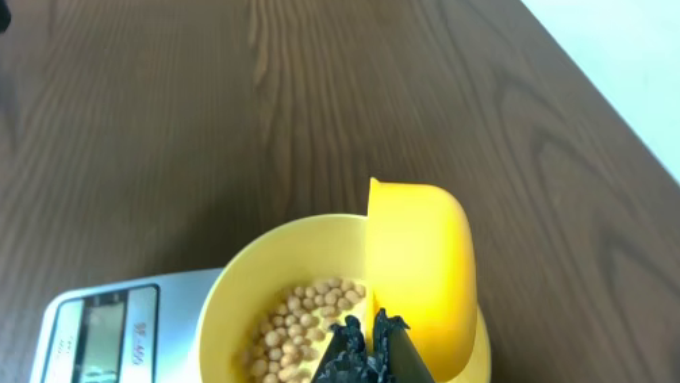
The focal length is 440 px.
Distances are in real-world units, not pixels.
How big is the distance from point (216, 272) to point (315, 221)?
82 mm

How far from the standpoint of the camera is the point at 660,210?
351 mm

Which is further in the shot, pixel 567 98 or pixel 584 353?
pixel 567 98

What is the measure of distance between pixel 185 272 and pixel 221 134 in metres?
0.14

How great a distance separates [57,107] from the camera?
363mm

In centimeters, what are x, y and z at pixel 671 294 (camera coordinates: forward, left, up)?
(30.0, -23.7, -7.3)

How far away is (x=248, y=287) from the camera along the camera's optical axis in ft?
0.67

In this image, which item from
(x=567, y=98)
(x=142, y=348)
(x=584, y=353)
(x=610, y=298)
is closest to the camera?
(x=142, y=348)

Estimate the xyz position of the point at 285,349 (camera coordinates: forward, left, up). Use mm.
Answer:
(205, 25, -75)

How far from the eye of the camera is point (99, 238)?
11.44 inches

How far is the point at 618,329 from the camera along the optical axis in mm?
279

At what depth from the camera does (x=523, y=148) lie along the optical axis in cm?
38.4

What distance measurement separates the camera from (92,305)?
0.800 feet

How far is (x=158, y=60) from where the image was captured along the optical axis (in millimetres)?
414

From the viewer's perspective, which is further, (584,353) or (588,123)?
(588,123)

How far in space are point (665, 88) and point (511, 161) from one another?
0.16m

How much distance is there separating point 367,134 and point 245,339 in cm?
21.9

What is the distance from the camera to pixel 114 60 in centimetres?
40.8

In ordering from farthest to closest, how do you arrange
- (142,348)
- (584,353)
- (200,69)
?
(200,69) → (584,353) → (142,348)

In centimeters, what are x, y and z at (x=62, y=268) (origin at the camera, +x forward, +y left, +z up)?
(27.5, 17.1, -4.8)

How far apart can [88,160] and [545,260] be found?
34.3 centimetres

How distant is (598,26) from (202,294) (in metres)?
0.46

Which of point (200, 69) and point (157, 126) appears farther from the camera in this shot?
point (200, 69)
